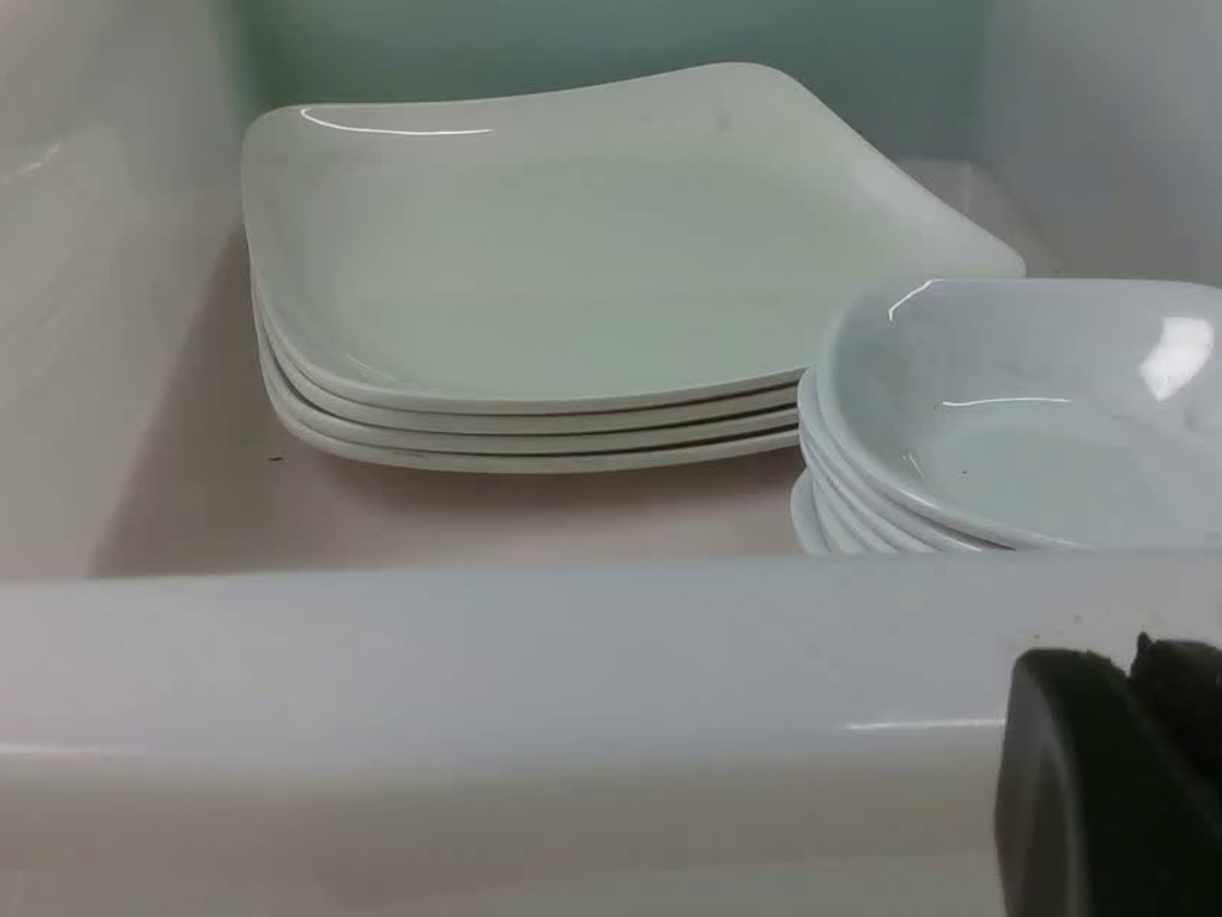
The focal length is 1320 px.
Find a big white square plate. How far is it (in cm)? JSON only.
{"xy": [575, 250], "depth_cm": 47.9}
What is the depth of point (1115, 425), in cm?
34.3
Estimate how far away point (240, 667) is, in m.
0.130
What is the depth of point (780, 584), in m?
0.137
